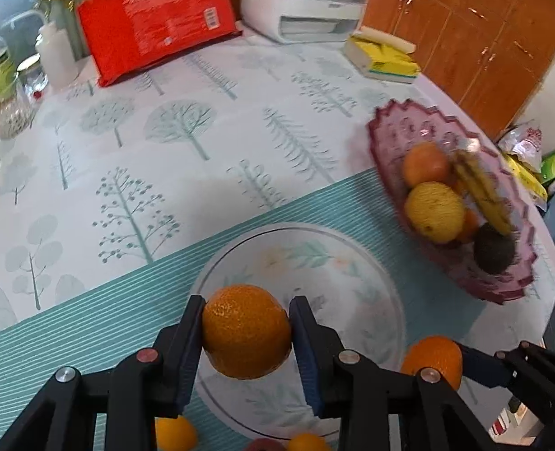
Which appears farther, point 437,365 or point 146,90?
point 146,90

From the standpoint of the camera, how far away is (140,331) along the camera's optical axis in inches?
7.83

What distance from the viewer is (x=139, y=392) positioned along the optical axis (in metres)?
0.06

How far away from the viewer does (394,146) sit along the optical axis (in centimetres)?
31.6

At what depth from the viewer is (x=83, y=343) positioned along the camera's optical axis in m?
0.18

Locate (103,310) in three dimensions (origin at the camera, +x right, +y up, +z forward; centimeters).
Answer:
(-15.0, -7.5, 20.0)

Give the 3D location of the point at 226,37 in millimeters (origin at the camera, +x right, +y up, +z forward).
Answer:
(-92, 391, 473)

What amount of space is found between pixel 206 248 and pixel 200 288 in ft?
0.12

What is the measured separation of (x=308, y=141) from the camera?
1.116 feet

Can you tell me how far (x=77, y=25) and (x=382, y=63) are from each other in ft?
1.91

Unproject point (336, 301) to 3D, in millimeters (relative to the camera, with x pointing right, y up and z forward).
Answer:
(55, -69, 243)

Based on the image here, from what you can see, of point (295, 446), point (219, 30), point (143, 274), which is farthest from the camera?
point (219, 30)

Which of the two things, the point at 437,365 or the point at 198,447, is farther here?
the point at 198,447

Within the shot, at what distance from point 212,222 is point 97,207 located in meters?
0.13

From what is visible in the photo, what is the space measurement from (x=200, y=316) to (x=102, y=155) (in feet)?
0.92

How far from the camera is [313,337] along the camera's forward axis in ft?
0.30

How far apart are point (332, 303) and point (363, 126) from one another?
0.27 meters

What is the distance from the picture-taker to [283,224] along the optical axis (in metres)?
0.27

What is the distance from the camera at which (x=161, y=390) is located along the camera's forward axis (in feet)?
0.21

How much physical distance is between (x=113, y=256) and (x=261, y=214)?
5.92 inches

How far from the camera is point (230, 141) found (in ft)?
1.04

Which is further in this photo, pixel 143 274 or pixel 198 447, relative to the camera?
pixel 143 274

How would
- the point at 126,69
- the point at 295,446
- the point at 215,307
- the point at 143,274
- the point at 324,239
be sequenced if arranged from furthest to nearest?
1. the point at 126,69
2. the point at 324,239
3. the point at 143,274
4. the point at 295,446
5. the point at 215,307
